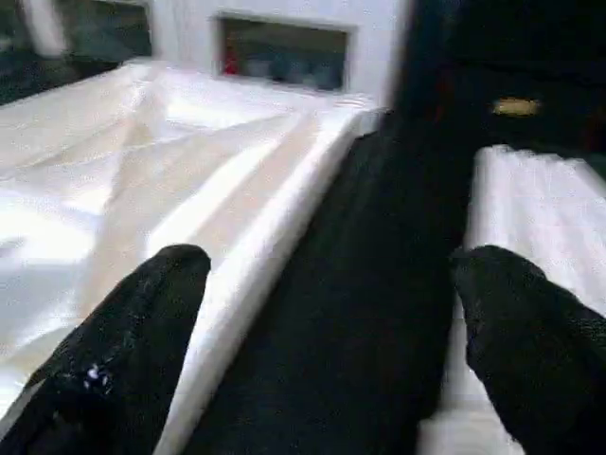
**Question:** Can you tell if pixel 484,352 is more than 6cm away from the camera?
(A) Yes
(B) No
**Answer:** A

**Question:** Taking depth into account, what's the distance between pixel 299,146 and pixel 526,352?
(A) 8.4cm
(B) 15.9cm
(C) 29.8cm
**Answer:** C

**Question:** Given pixel 299,146 and pixel 492,270, return the one farther from the camera.
(A) pixel 299,146
(B) pixel 492,270
**Answer:** A

**Question:** What's the depth to pixel 488,367?
(A) 1.9cm
(B) 8.4cm
(C) 4.0cm
**Answer:** B

